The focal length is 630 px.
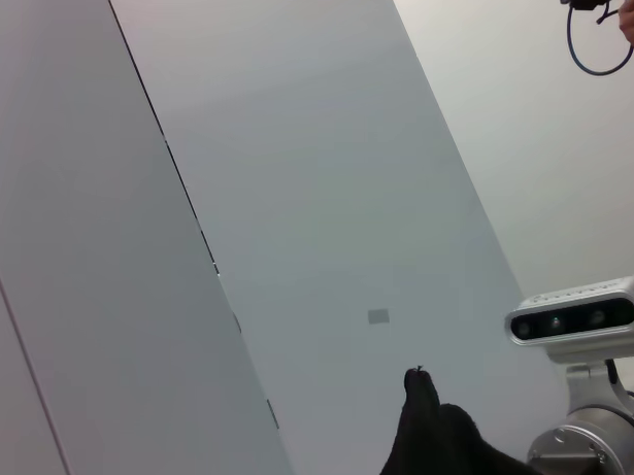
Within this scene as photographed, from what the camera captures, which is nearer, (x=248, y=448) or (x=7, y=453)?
(x=7, y=453)

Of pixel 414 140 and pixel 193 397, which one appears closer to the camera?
pixel 193 397

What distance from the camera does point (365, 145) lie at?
1011mm

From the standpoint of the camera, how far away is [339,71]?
1.020m

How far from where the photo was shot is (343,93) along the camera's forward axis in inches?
40.06

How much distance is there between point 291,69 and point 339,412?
0.555 meters

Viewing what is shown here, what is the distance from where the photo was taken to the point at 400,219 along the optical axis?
3.285ft

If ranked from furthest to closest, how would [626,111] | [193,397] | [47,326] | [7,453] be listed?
1. [626,111]
2. [193,397]
3. [47,326]
4. [7,453]

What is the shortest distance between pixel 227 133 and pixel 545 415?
26.20 inches

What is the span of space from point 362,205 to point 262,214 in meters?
0.162

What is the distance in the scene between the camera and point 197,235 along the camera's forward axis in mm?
996

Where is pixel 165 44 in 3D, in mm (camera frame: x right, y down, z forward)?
(-249, -317, 1038)

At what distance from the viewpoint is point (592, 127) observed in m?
1.699

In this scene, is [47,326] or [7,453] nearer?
[7,453]

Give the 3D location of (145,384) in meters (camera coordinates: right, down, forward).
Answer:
(-0.196, 0.170, 0.722)

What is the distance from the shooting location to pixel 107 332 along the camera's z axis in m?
0.694

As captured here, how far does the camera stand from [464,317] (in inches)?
38.83

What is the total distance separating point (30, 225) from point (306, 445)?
55.1cm

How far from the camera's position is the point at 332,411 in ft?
3.235

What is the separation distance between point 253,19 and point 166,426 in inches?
25.75

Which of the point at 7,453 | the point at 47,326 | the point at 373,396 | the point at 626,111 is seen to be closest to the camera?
the point at 7,453

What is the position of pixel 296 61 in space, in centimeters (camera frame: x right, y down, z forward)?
(-3.4, -28.6, 102.4)

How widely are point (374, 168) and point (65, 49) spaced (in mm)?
480
